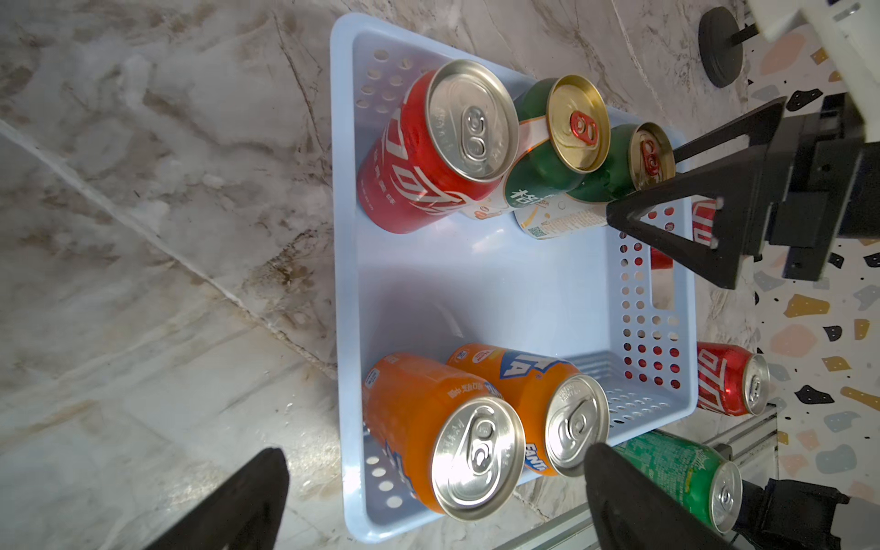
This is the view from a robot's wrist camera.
Input: How far do I shift left or right to line up with the dark green can at (x=689, y=470) (m)? Count right as positive.
Output: 0.219
Input: How far from the tips of my gripper is the orange can at (x=444, y=426) (m)?
Output: 0.046
Input: From fingertips to the red can at (x=441, y=155), what's the distance (m)?
Output: 0.115
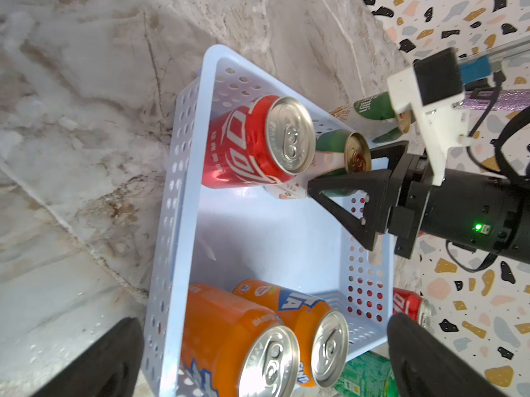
Input: How far do I shift left or right to line up with the orange can at (x=320, y=328) (m)? Positive means right.
Output: 0.044
Input: How far from the tips of my gripper is the red can at (x=262, y=140) (m)?
Output: 0.109
Input: From fingertips to the bright green Sprite can at (x=365, y=383), what's the distance (m)?
Output: 0.322
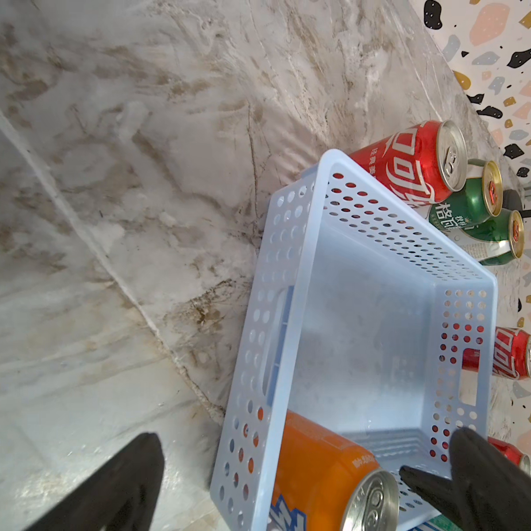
Input: How far do I shift left or right to line up with the red can at (x=417, y=161) (m)? Count right as positive.
Output: 0.089
Input: How far from the tips of my gripper is the dark green-and-white aluminium can at (x=491, y=242) (m)?
Output: 0.338
Input: From fingertips to the orange can at (x=335, y=489), what's the distance (m)?
Output: 0.093
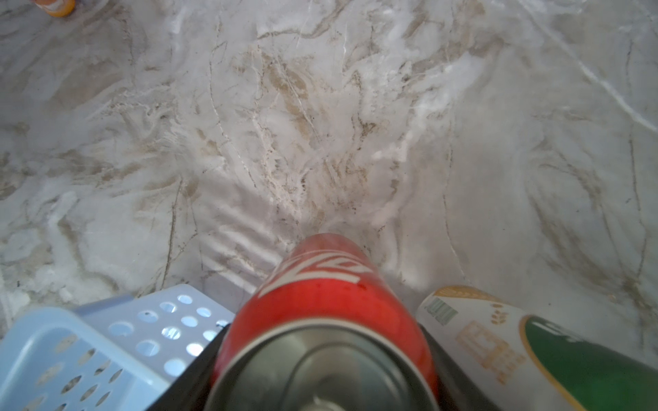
Input: How far do I shift left or right to line up with the pale blue basket at (x=172, y=321) (m)? Use signs: + is right.
Output: -0.081
Input: How far from the tips of my gripper is the gold-topped dark green aluminium can at (x=528, y=364) (m)?
Output: 0.071
